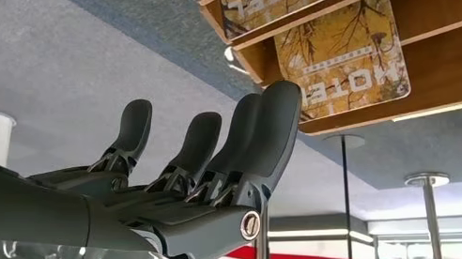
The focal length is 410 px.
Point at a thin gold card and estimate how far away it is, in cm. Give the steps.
Pixel: (340, 53)
Endpoints: (282, 73), (399, 43)
Apparent size = √((399 − 282)² + (73 − 43)²) = 121 px
Real size ≈ 4.9 cm
Distance = focal length × real size ÷ apparent size = 410 × 4.9 ÷ 121 = 16.6 cm
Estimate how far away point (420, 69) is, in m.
0.167
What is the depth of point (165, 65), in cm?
200.2
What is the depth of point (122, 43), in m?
1.852
